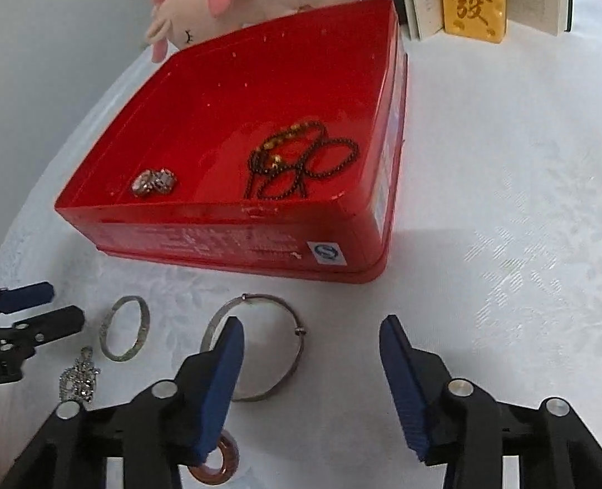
Q1. Estimate the distance between the camera and the spot at (154, 238). Round it.
A1. 20cm

Q2. Between the spot at (429, 429) and the spot at (459, 172), what's closest to the camera?
A2. the spot at (429, 429)

Q3. Where along the depth axis is the spot at (300, 415), counting from the camera? Round it.
A3. 15cm

Q4. please estimate depth for the spot at (154, 366)
Round it.
A4. 19cm

Q5. How far away does the spot at (114, 176) sit from the point where this was shot? Round it.
A5. 28cm

Q6. From the viewpoint of this shot, is the spot at (242, 42) under 10cm away? (yes/no)
A6. no

Q7. What's the straight distance from the spot at (459, 172) over to the spot at (154, 238)? Round it.
A7. 19cm

